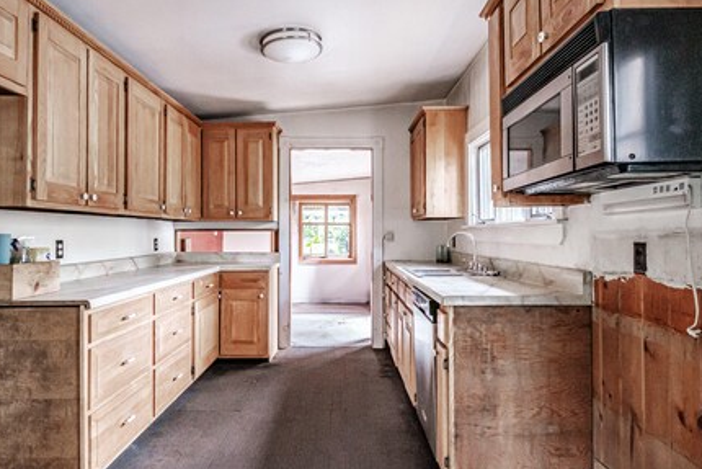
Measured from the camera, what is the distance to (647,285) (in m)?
1.55

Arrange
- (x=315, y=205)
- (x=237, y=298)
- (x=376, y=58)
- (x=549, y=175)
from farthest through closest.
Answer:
(x=315, y=205) → (x=237, y=298) → (x=376, y=58) → (x=549, y=175)

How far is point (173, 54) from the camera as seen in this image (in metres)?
3.10

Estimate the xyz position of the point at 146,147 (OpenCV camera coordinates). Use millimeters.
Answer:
(-1484, -628, 3130)

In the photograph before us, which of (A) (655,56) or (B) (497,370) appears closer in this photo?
(A) (655,56)

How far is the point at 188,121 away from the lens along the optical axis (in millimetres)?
3961

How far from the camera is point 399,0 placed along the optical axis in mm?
2506

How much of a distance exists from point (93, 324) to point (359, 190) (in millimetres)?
6193

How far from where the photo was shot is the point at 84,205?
237 centimetres

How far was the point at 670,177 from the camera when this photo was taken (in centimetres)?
135

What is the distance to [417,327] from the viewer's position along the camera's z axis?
2.57m

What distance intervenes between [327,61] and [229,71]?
789mm

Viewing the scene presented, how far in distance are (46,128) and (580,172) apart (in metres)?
2.30

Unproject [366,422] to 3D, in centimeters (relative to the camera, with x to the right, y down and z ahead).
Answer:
(10, 119, 278)

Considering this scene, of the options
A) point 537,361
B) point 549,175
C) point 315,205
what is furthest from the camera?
point 315,205

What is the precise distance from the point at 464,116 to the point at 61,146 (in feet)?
9.70

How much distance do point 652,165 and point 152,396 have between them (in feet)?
9.02

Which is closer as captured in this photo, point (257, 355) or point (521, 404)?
point (521, 404)

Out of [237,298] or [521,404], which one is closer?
[521,404]

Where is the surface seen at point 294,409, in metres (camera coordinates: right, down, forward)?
(-0.39, 1.19, 2.98)

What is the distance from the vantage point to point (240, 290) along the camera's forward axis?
13.2 feet

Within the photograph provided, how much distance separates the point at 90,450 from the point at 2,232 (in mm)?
1181

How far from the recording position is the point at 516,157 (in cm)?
181
